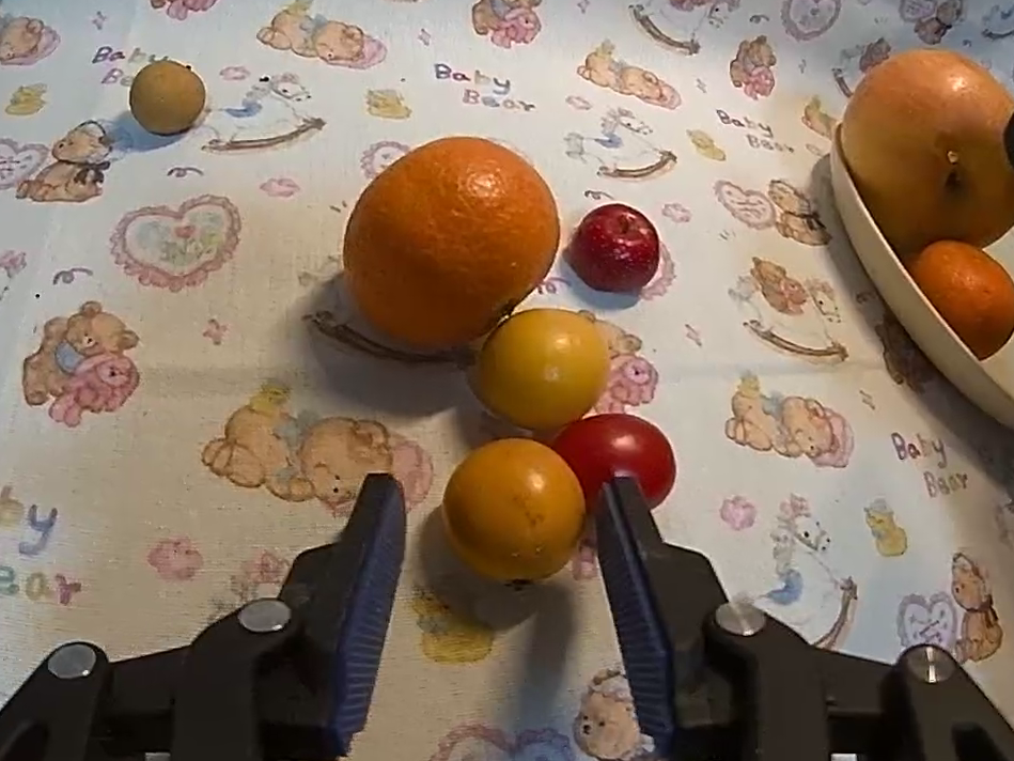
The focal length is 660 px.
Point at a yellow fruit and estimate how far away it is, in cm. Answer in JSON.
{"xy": [544, 367], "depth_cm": 13.9}
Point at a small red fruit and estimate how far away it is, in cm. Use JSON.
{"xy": [613, 245], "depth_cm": 17.9}
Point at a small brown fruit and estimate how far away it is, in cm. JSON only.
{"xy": [168, 97], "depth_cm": 17.0}
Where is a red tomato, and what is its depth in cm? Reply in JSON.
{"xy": [619, 456], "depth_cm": 13.5}
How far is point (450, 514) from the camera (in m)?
0.121
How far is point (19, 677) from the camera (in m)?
0.088
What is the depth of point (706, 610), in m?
0.081
